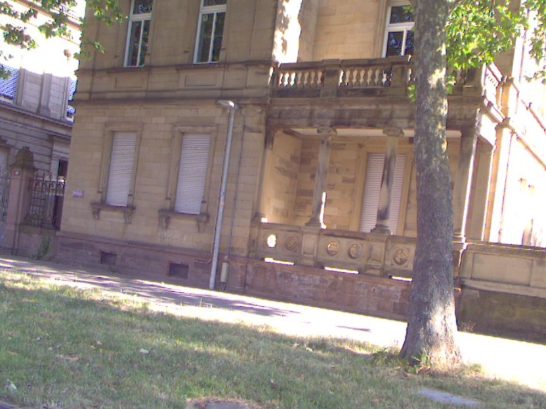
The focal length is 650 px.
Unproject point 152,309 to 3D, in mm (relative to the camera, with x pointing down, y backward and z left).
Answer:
(1681, -10603, 1995)

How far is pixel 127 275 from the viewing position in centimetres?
1777

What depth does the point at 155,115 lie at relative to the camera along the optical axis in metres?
18.0

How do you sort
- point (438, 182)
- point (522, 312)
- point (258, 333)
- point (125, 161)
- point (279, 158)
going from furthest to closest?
point (125, 161)
point (279, 158)
point (522, 312)
point (258, 333)
point (438, 182)

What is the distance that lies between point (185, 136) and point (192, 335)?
31.8 feet

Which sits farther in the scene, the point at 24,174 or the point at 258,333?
the point at 24,174

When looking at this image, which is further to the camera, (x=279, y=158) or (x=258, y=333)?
(x=279, y=158)

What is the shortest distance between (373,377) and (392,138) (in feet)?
26.5

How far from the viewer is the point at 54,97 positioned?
92.4ft

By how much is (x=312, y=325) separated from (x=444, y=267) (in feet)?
12.5

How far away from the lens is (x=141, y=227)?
17789 mm

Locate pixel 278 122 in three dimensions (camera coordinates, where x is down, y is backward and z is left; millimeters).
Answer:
(-1912, -16030, -136)

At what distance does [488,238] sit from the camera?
48.6ft

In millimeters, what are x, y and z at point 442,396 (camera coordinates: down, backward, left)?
(1976, -6809, -1819)

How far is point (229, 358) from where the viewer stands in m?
7.24

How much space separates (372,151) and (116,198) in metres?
7.40

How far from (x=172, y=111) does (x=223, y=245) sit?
393cm

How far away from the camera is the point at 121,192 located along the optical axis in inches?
732

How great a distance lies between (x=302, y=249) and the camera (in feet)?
50.0

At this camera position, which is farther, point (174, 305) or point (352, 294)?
point (352, 294)

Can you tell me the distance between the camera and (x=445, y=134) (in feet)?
26.8

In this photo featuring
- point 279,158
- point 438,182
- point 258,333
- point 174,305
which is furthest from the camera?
point 279,158

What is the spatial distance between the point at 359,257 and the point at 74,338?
10.2 meters
